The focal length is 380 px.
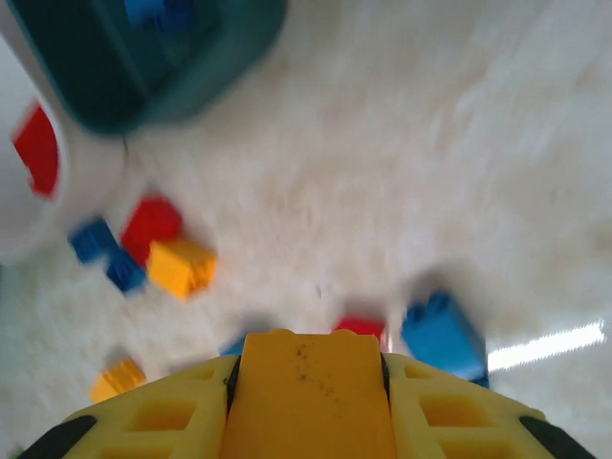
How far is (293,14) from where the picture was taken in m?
0.237

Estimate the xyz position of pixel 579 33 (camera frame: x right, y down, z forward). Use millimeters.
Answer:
(133, -97, 181)

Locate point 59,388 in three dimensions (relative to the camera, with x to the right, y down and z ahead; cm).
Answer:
(-29.1, 18.3, 43.9)

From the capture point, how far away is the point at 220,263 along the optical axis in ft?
0.987

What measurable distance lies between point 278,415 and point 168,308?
0.962 feet

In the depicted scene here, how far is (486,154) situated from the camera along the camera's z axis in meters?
0.208

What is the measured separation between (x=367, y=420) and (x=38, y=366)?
52.2 cm

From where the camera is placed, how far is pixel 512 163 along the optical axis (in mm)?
204

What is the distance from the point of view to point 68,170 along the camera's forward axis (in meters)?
0.276

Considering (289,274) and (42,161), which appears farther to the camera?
(42,161)

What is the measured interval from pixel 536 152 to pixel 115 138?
0.246 meters

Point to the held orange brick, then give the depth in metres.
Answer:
(306, 392), 0.073 metres

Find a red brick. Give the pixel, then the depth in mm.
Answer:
(38, 147), 329 mm

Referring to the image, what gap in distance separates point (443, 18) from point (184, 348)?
1.044 ft

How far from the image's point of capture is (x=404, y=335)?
21.7 cm

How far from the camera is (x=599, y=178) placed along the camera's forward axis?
0.189 metres

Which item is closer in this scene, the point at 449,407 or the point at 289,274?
the point at 449,407

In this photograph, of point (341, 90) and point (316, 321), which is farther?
point (316, 321)

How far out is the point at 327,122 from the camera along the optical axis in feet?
0.793
